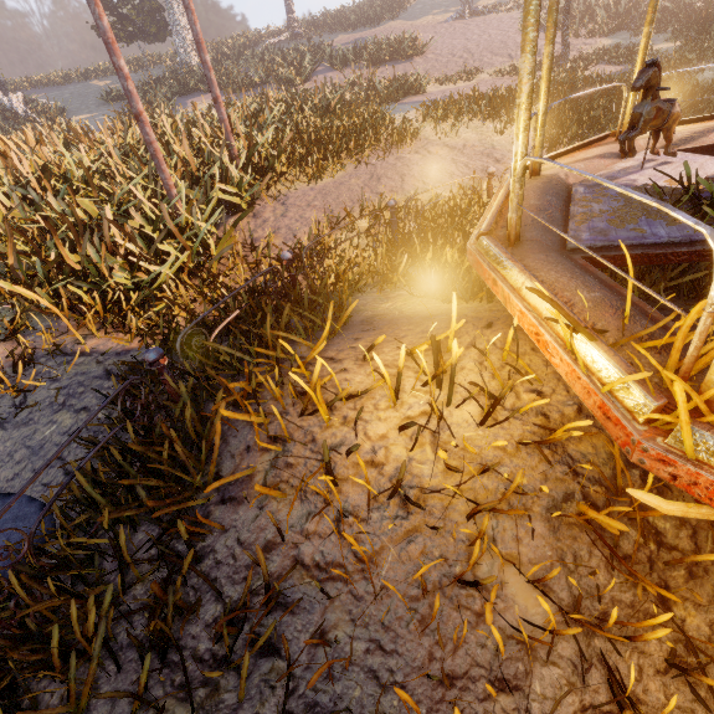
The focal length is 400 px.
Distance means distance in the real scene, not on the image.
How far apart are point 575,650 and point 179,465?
2.55 m

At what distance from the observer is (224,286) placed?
529 cm

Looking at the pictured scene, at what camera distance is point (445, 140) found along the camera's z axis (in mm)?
8624

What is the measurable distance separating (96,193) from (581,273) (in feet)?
24.5

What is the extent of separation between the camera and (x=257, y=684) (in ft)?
5.85

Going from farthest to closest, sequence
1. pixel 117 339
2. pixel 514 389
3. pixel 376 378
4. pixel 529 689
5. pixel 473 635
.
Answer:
pixel 117 339 > pixel 376 378 > pixel 514 389 > pixel 473 635 > pixel 529 689

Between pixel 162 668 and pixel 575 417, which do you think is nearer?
pixel 162 668

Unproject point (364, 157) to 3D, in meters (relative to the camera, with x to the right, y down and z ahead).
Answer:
(0.17, -4.26, 8.40)

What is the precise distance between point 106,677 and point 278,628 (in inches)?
32.0

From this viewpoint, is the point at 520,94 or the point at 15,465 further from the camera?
the point at 15,465

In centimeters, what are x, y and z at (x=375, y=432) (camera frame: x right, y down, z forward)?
(12, 45, 237)

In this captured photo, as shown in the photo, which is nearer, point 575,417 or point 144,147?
point 575,417

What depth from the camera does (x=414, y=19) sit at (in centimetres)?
2949

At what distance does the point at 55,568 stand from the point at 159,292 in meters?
4.13

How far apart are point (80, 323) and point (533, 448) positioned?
550 cm

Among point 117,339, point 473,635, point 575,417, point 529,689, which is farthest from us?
point 117,339

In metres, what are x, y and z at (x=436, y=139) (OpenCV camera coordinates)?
(1.78, -4.84, 8.71)

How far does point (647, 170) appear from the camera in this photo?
4.26 m

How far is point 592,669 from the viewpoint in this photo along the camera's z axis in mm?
1622

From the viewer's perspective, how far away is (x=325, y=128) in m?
8.96

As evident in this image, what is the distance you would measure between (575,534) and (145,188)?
8919 mm

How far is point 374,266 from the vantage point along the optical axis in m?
5.40

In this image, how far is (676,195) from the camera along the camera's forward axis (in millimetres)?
3525
